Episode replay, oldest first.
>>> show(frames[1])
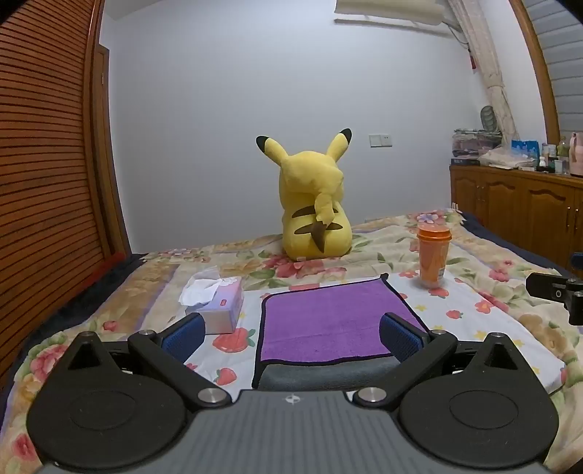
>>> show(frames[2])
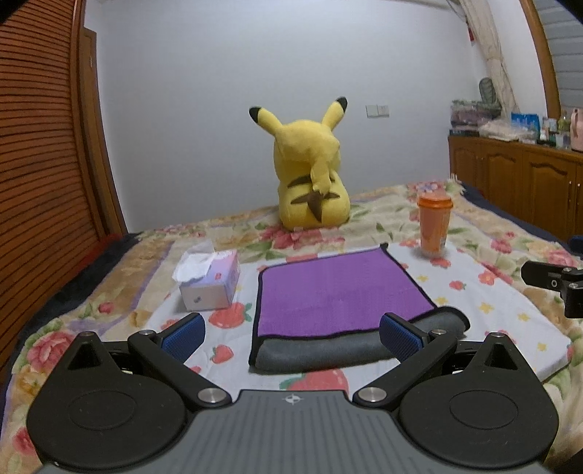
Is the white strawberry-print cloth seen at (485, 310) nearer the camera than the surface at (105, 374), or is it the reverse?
the surface at (105, 374)
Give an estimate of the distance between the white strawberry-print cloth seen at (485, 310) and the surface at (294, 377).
32.0 cm
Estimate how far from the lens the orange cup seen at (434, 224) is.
51.7 cm
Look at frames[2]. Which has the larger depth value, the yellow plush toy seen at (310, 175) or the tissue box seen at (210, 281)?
the yellow plush toy
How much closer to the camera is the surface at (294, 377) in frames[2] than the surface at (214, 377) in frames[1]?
5.1 cm
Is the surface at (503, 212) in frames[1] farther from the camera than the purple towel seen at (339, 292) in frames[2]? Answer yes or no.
yes
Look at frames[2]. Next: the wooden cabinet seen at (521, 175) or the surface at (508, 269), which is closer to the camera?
the surface at (508, 269)
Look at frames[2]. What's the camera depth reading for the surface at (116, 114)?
147.1 cm
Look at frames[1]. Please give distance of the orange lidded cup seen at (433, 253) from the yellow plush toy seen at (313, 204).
42.5 cm
